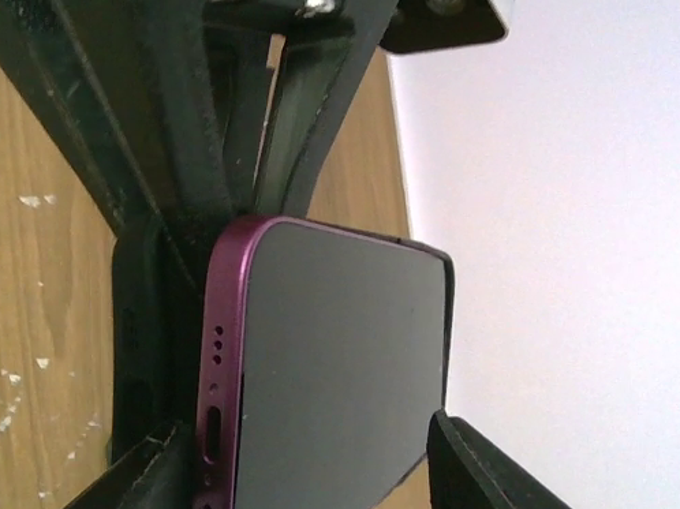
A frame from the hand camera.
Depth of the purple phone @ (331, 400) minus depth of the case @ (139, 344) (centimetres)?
about 2.1 centimeters
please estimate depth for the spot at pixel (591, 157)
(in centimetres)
about 48.9 centimeters
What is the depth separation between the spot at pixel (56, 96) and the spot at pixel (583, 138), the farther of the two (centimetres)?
about 40.5 centimeters
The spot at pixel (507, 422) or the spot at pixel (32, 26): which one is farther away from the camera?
the spot at pixel (507, 422)
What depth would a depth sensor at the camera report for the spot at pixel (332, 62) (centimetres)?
about 10.4 centimeters
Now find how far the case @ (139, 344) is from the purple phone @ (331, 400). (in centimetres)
about 4.0 centimeters
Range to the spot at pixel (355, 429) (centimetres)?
about 12.0 centimeters
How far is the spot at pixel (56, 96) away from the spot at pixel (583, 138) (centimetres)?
about 49.1 centimeters
